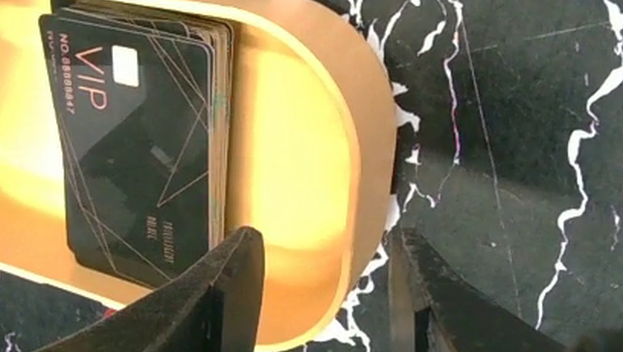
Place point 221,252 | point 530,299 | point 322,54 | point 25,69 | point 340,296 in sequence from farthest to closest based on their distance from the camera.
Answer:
point 25,69, point 530,299, point 340,296, point 322,54, point 221,252

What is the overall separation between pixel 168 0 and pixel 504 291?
131 mm

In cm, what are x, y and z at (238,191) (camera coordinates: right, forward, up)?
(-2.4, 22.7, -0.5)

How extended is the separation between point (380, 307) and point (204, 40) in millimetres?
108

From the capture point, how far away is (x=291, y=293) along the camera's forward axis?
21.0cm

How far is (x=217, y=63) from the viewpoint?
0.183 m

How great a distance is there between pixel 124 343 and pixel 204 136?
11.3 centimetres

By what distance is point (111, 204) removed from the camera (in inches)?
8.46

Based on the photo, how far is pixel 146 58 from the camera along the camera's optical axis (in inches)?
7.39

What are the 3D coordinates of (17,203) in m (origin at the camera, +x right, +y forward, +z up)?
(-0.115, 0.266, -0.011)

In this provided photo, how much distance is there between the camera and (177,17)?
18.6 cm

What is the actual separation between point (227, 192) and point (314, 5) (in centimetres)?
7.6

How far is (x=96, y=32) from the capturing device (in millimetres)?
192

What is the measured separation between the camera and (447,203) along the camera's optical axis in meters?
0.203

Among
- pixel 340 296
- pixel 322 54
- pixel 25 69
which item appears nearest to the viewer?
pixel 322 54

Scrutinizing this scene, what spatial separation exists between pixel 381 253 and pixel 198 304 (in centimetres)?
12.9

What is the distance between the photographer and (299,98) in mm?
206

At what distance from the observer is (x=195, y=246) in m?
0.208

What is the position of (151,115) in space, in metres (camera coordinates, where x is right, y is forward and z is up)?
(-0.046, 0.195, 0.018)

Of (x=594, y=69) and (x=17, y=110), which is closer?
(x=594, y=69)

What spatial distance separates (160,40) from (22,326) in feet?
0.635

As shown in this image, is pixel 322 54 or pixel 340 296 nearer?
pixel 322 54

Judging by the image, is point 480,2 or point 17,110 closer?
point 480,2
